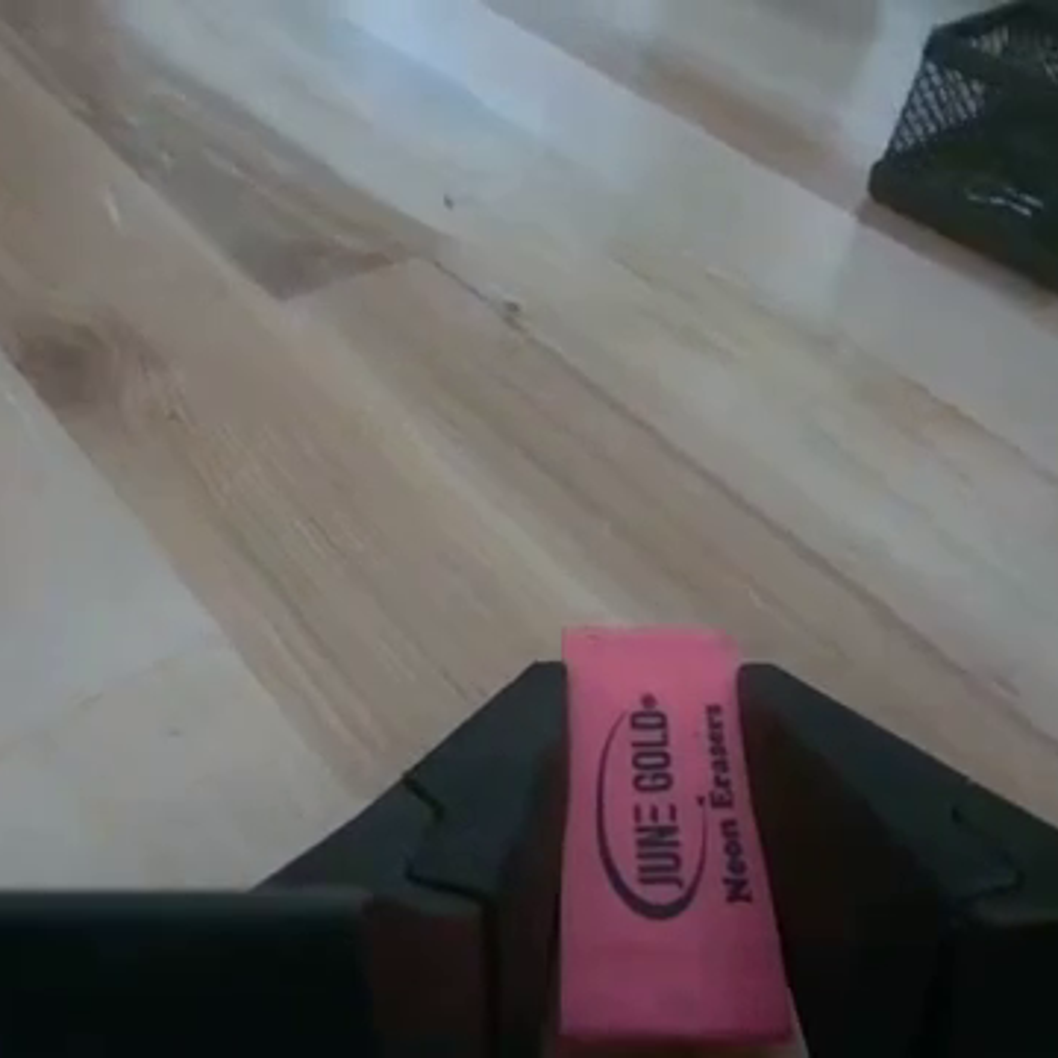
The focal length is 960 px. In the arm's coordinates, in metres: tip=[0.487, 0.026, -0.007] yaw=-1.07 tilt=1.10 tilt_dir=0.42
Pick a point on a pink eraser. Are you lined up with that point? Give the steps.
Pink eraser: pixel (656, 824)
Spot straight below the gripper: (656, 694)
Error right in the image ~ -0.003 m
Error up in the image ~ -0.019 m
Image right, in the arm's axes = (cos(yaw), sin(yaw)) = (cos(-1.07), sin(-1.07)) = (0.480, -0.877)
Image up, in the arm's axes = (-sin(yaw), cos(yaw)) = (0.877, 0.480)
Move = error right * image right + error up * image up = -0.003 * (0.480, -0.877) + (-0.019) * (0.877, 0.480) = (-0.018, -0.006) m
Target = tip + move = (0.487, 0.026) + (-0.018, -0.006) = (0.469, 0.020) m
Distance to move = sqrt((-0.018)**2 + (-0.006)**2) = 0.019 m
Lined up (within 0.02 m)? 0.019 < 0.02, so yes
